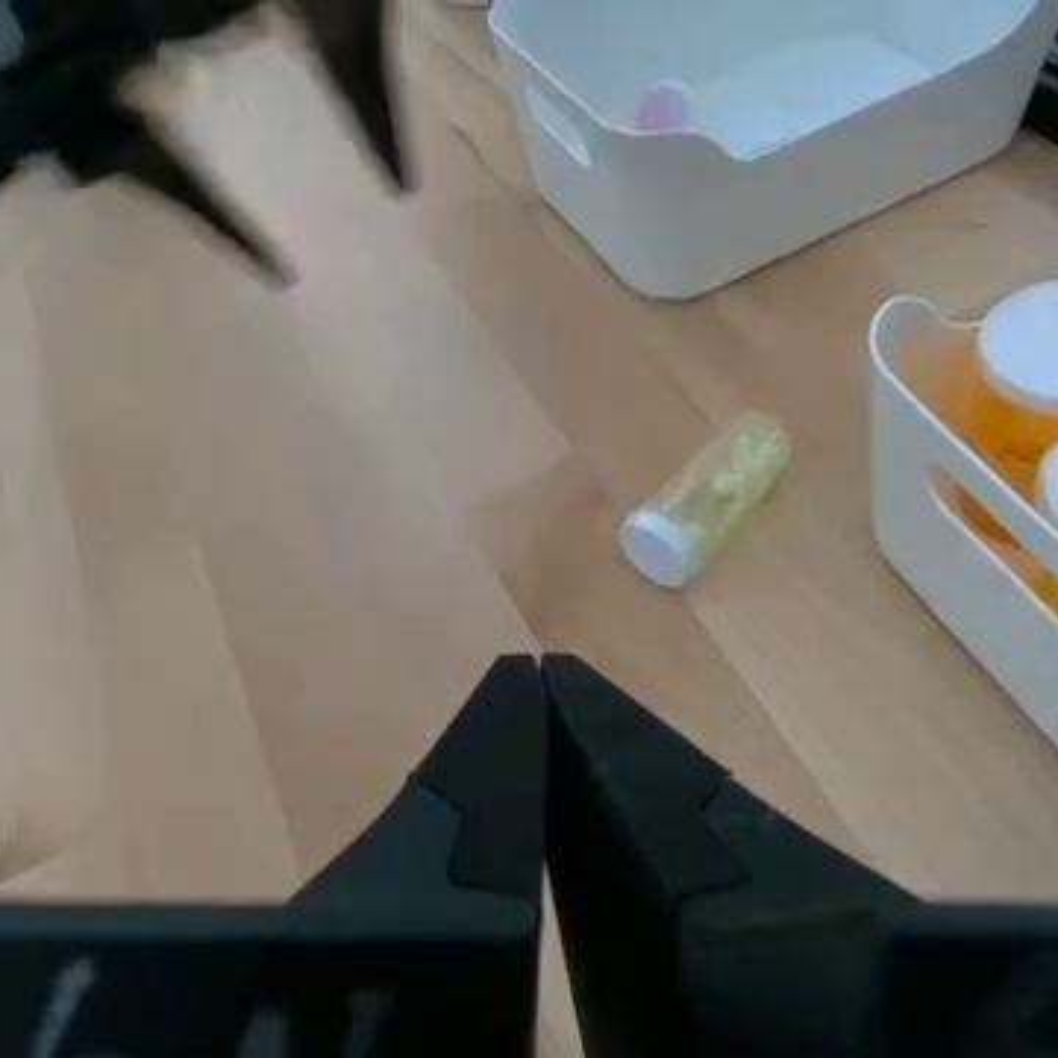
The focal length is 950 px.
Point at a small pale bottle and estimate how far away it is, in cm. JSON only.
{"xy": [709, 492], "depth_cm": 30.8}
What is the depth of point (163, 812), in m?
0.299
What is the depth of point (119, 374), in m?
0.432
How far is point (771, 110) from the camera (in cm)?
43.2
